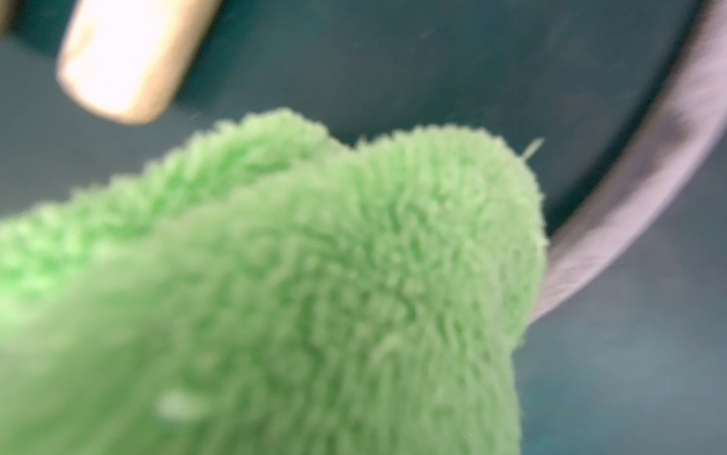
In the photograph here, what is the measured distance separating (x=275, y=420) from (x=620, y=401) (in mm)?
121

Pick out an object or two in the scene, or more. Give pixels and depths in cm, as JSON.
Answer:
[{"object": "curved grey blade", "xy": [662, 157], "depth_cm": 8.4}]

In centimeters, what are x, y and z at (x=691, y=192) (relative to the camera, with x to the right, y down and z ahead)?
(9.4, -0.9, 8.6)

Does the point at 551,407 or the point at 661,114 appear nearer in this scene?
the point at 661,114

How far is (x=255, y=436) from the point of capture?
67 mm

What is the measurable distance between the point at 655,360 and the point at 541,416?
43 mm

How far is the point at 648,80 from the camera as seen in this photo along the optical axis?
0.265ft

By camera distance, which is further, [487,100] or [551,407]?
[551,407]

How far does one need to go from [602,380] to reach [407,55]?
0.12 m

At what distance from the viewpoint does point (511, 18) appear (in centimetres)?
8.4

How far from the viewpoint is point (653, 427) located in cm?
11.0

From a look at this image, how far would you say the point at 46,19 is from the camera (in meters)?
0.11

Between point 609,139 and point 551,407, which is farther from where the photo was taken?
point 551,407

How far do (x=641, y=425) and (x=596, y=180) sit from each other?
0.09 m

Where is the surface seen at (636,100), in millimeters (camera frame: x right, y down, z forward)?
(75, -32, 83)

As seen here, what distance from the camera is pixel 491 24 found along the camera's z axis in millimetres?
85

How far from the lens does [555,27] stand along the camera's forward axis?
0.270 feet

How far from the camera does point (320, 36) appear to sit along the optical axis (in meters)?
0.10
